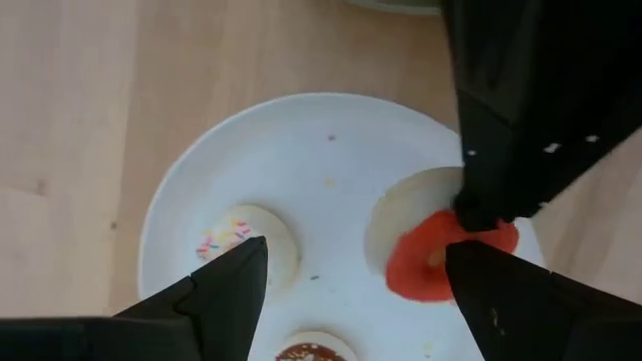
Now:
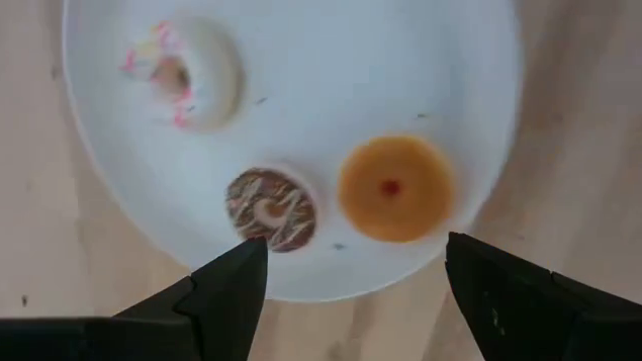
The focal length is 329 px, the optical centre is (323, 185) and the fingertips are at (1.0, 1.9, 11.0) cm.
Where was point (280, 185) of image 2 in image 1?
out of view
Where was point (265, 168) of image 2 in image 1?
[316, 344]
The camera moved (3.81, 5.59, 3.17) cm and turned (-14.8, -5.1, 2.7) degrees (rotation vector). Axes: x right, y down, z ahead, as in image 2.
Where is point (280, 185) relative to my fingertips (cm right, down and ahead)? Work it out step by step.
In image 1: out of view, so can't triangulate
Depth by eye ≈ 15.5 cm
Right of the camera = (x - centre x) * depth / focal length = (280 - 323) * 15.5 / 329 = -2.0 cm
Down from the camera = (y - centre y) * depth / focal length = (185 - 185) * 15.5 / 329 = 0.0 cm
From the fingertips = (right, down, depth) - fingertips = (-2.0, 0.0, 15.5) - (1.0, 1.9, 11.0) = (-3.0, -1.9, 4.5) cm
Would closing now pinch that exact spot? no
